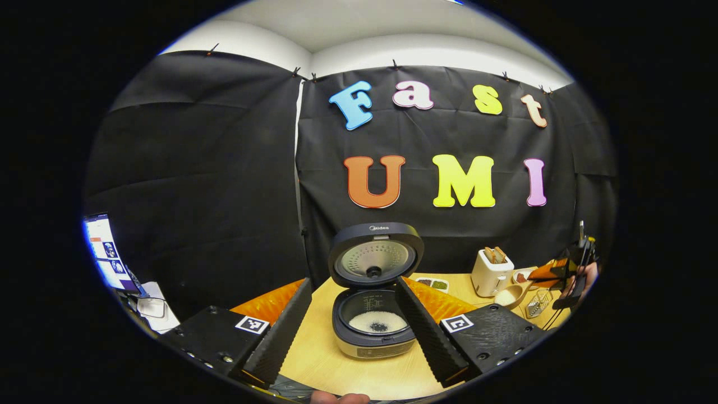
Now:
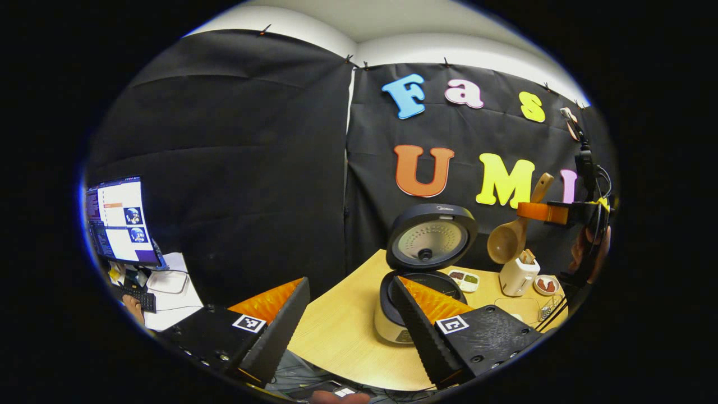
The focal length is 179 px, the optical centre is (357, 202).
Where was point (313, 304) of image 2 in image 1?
hidden
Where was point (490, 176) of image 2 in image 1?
[446, 178]
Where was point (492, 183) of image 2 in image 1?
[449, 185]
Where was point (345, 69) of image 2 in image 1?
[293, 83]
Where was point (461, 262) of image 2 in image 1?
[426, 269]
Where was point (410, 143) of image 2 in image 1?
[359, 155]
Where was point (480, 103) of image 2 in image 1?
[430, 103]
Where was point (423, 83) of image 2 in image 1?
[370, 89]
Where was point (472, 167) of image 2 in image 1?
[426, 171]
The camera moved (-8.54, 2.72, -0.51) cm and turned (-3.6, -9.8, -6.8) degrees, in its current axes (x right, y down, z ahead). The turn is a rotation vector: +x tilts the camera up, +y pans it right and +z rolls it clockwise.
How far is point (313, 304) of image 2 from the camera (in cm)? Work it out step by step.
Same point in image 1: hidden, so can't triangulate
Depth by eye ≈ 45.8 cm
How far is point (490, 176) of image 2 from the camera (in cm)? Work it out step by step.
Same point in image 1: (446, 178)
Lens distortion: too large to triangulate
Depth by eye ≈ 74.5 cm
